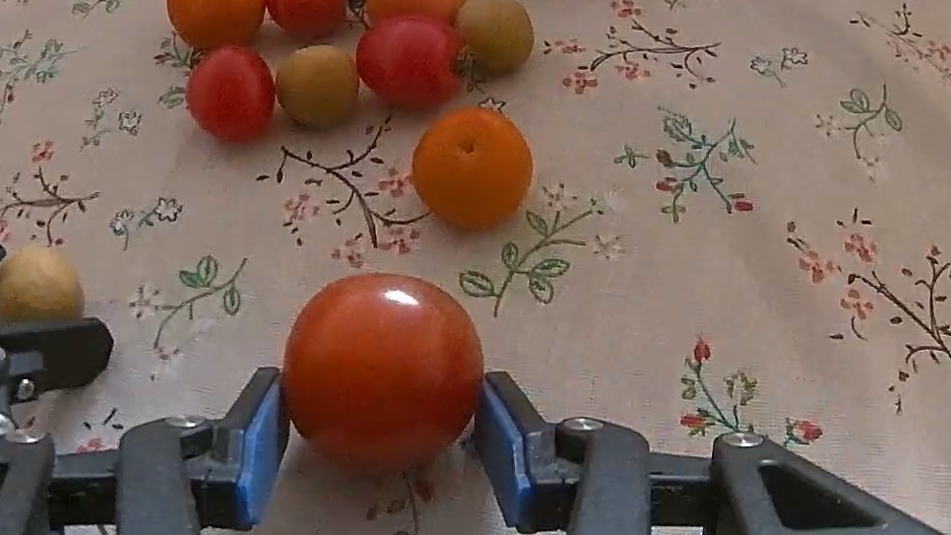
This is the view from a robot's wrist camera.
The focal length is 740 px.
### Would the floral cloth @ column 792, row 224 appear on the left or right if this photo were shown mirrored?
left

### If the camera swivels sideways, in which direction, left or right, does the small tan fruit @ column 316, row 82 get centred before it is lost?
left

